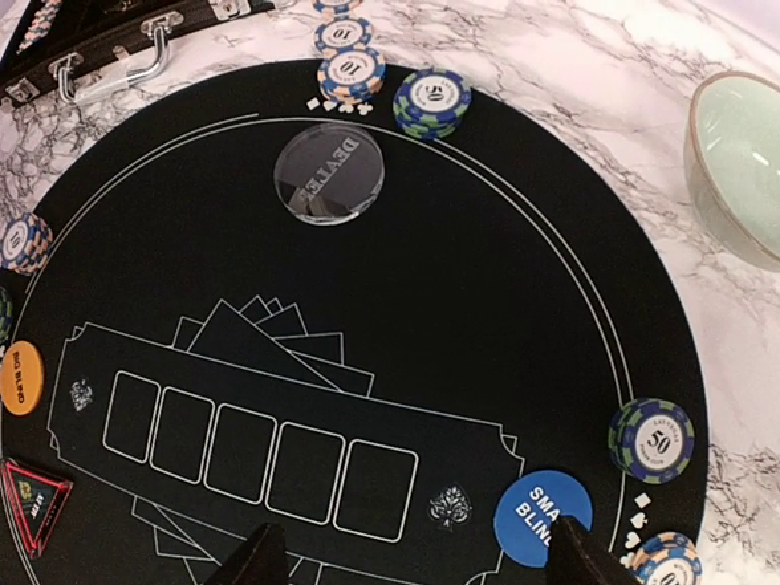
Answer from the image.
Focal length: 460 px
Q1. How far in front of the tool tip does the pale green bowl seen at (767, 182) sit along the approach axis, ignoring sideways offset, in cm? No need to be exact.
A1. 16 cm.

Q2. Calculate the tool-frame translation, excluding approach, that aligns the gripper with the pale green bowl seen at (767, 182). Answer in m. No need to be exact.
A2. 0.21 m right and 0.07 m up.

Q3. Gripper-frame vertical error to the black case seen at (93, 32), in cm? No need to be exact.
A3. 18 cm up.

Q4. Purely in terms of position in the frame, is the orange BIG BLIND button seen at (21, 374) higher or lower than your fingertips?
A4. Higher.

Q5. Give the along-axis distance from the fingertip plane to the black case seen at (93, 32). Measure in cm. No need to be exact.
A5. 26 cm.

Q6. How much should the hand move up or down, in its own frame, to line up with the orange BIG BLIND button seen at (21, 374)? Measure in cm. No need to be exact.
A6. 4 cm down.

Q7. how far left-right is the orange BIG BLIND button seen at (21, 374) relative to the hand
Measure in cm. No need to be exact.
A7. 26 cm left.

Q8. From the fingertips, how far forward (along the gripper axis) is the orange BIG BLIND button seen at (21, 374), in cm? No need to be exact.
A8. 12 cm.

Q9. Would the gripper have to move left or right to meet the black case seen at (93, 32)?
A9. Left.

